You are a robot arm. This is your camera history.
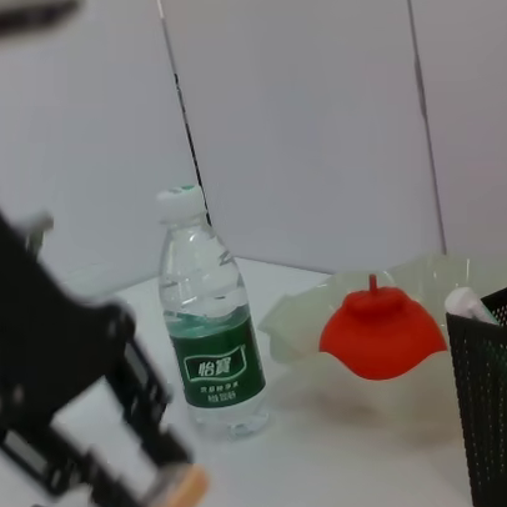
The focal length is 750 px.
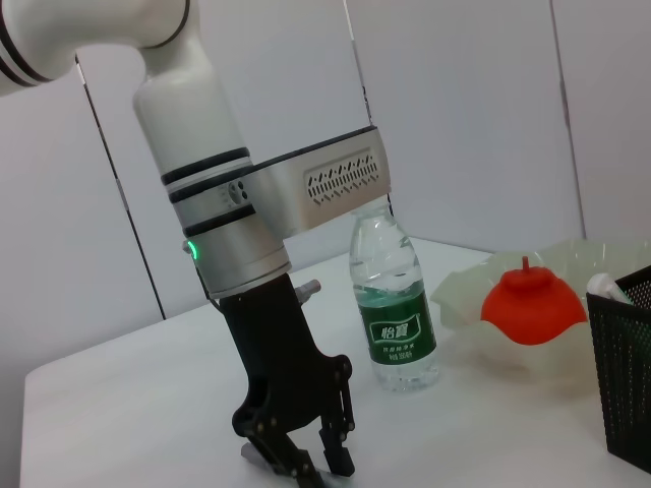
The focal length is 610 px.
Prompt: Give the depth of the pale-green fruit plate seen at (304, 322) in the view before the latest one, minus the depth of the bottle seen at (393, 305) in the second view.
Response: 10.4 centimetres

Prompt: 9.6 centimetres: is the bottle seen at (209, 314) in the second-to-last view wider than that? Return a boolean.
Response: False

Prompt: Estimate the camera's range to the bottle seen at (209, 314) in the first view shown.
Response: ~49.9 centimetres

